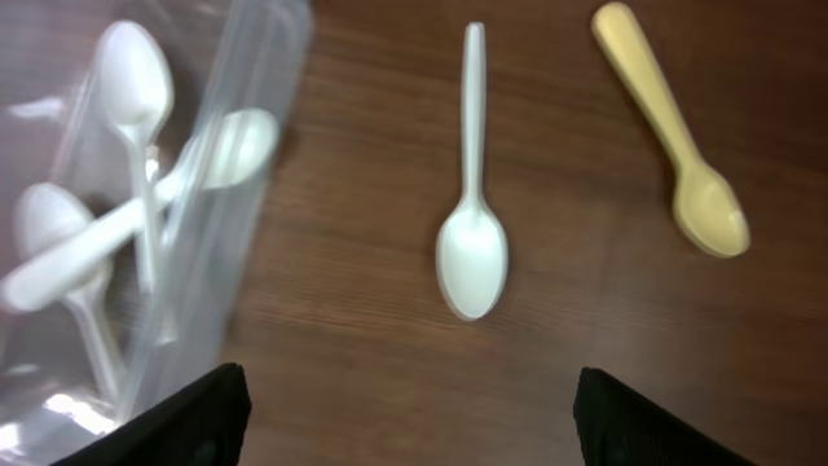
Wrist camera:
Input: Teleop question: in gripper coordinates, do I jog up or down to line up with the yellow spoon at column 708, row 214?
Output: down
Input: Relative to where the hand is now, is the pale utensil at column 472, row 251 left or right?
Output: right
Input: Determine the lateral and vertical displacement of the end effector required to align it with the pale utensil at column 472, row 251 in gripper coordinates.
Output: right: 3.5 cm, down: 3.8 cm
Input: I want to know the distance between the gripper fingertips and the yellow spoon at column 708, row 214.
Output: 23.2 cm
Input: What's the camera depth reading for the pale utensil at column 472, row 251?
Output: 23.9 cm
